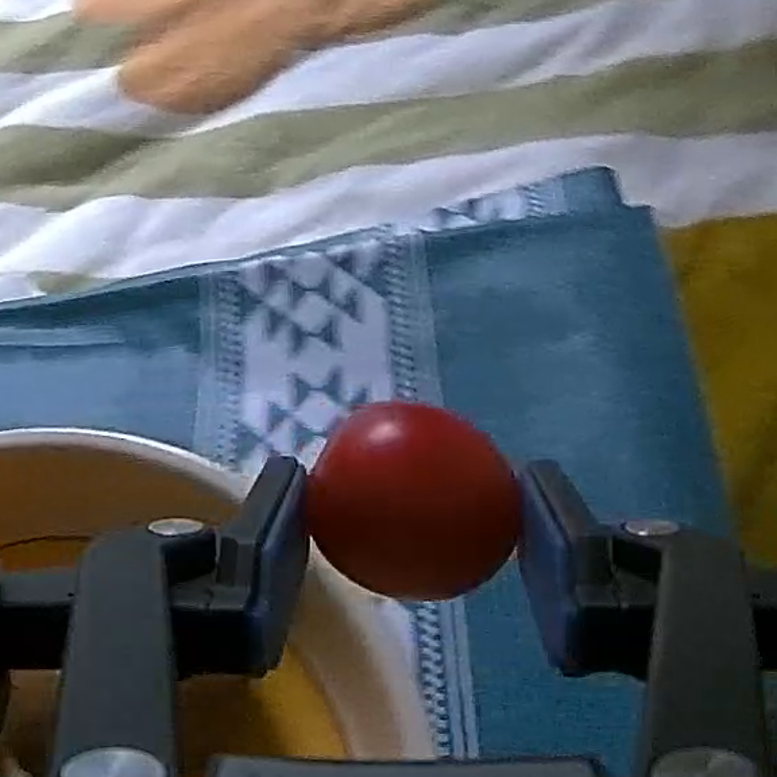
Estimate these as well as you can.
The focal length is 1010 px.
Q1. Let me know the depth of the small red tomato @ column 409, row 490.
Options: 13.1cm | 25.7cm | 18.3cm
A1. 13.1cm

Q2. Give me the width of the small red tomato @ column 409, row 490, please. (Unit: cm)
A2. 2.9cm

